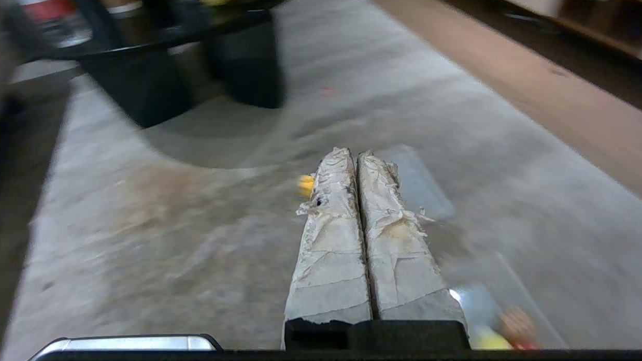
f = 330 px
the spot at pixel x=611, y=136 distance from the box at x=480, y=305	70.8 cm
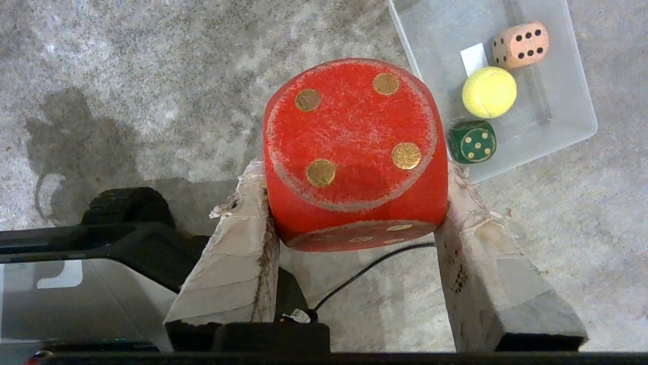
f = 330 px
the spot at pixel x=491, y=58 distance from the spot at pixel x=63, y=235	54.6 cm
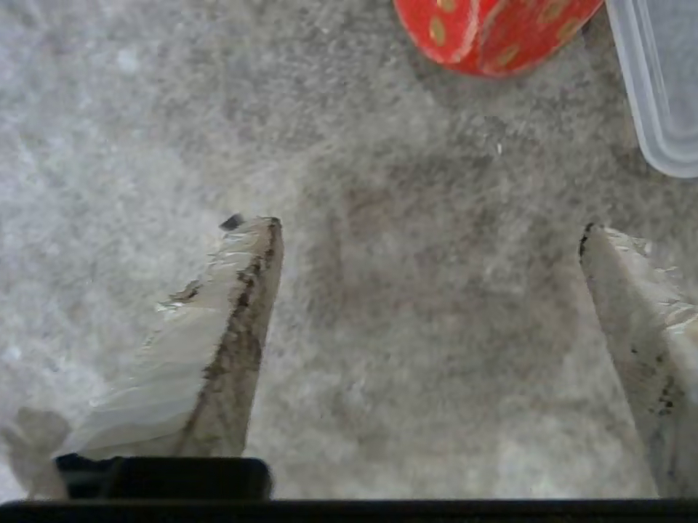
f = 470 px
the spot at pixel x=411, y=333 distance from the spot at pixel x=14, y=197	26.8 cm
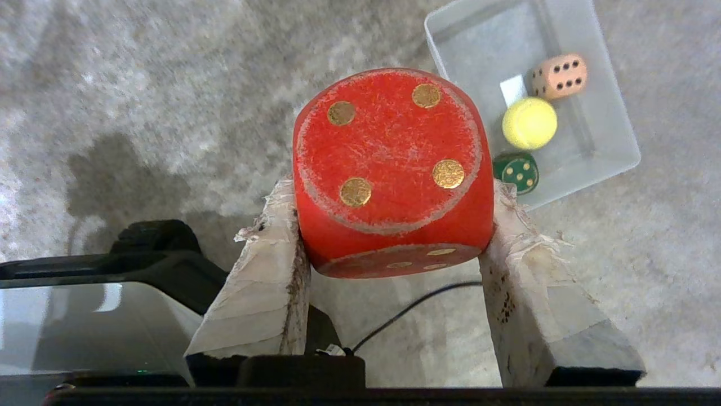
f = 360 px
the spot at pixel x=355, y=319 distance from the spot at pixel x=388, y=309	5.5 cm
